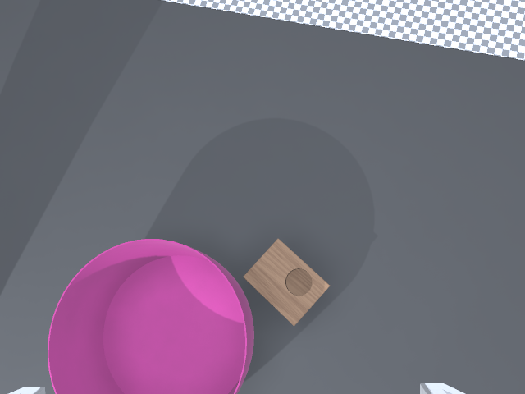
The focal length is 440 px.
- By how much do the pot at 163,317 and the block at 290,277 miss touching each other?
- 0.8 centimetres.
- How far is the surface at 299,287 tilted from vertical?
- 90°.
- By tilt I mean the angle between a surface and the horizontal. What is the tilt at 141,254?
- 84°.
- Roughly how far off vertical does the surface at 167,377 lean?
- 90°.
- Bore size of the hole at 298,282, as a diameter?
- 2.6 centimetres.
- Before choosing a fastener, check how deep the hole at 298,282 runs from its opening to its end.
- 1.1 centimetres.
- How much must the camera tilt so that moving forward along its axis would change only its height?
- 14°.
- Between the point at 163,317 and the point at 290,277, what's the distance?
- 14.8 centimetres.
